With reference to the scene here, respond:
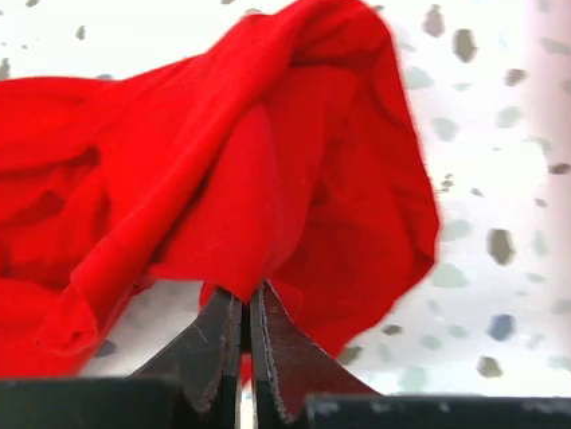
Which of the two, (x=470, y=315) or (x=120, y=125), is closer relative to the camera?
(x=470, y=315)

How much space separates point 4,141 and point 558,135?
1.194 ft

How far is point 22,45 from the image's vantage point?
0.389 meters

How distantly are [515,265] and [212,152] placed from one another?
0.202 metres

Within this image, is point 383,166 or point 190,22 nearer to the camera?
point 383,166

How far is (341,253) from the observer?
11.61 inches

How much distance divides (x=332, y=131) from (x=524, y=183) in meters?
0.115

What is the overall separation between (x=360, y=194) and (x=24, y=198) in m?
0.243

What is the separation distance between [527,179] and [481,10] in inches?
4.03

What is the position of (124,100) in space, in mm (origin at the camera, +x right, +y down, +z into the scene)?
(-108, -76, 347)

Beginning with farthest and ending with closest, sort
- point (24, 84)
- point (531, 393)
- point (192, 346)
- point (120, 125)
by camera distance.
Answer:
point (24, 84) → point (120, 125) → point (531, 393) → point (192, 346)

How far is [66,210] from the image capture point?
0.359 metres

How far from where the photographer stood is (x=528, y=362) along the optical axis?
0.299 meters

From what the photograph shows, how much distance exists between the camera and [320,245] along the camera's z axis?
293 millimetres

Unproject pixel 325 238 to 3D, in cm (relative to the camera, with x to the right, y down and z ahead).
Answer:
(2.2, 1.3, 29.3)

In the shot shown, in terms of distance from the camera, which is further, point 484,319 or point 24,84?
point 24,84

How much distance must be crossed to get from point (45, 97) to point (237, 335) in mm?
333

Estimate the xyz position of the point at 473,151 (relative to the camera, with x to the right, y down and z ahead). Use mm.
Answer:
(108, -36, 312)

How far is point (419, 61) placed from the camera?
1.058 ft

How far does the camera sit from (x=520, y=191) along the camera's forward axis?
1.002 ft

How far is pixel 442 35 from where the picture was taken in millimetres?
321

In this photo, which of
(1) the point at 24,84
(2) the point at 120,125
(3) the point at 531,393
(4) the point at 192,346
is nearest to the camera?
(4) the point at 192,346

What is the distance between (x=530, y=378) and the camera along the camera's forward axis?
0.977 feet
